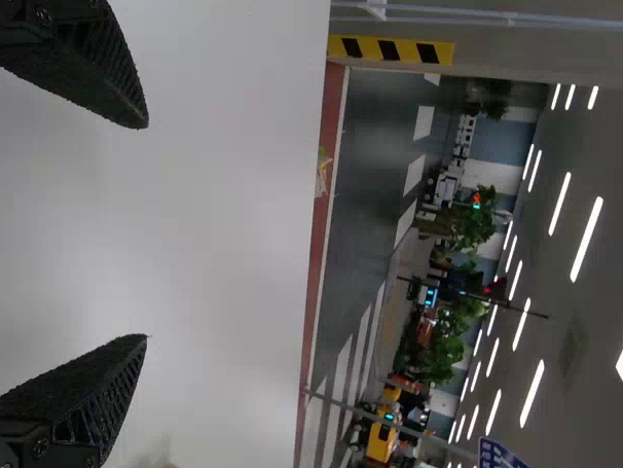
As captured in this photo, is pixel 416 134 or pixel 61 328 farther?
pixel 416 134

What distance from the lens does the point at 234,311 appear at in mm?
442

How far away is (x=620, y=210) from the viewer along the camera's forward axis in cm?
466.8

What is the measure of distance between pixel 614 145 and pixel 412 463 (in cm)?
708.9

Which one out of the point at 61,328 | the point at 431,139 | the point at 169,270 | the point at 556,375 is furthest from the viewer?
the point at 431,139

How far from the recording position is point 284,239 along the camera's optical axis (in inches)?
20.49

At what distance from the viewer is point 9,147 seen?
7.54 inches

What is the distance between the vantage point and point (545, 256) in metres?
7.180

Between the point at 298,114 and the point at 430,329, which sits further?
the point at 430,329

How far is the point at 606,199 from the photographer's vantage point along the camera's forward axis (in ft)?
17.038

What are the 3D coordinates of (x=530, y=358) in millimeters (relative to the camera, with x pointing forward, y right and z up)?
(6561, 3571, -2027)

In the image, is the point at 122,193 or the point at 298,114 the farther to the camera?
the point at 298,114

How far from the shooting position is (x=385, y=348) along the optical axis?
28.048 feet

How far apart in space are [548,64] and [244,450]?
190.6 centimetres

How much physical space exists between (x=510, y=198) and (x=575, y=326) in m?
7.699

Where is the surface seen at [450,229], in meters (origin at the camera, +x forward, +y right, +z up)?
(8.794, 3.027, 0.091)

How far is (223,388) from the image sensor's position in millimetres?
462

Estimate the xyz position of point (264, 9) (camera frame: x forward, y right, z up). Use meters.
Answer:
(0.359, -0.042, 0.202)

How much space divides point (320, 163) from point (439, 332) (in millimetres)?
10259

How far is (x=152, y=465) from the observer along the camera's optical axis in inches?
14.49

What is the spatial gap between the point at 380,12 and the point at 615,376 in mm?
4084

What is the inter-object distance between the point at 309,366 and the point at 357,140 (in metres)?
2.190

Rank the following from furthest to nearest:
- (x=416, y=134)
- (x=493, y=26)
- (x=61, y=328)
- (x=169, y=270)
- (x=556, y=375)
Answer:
(x=416, y=134)
(x=556, y=375)
(x=493, y=26)
(x=169, y=270)
(x=61, y=328)
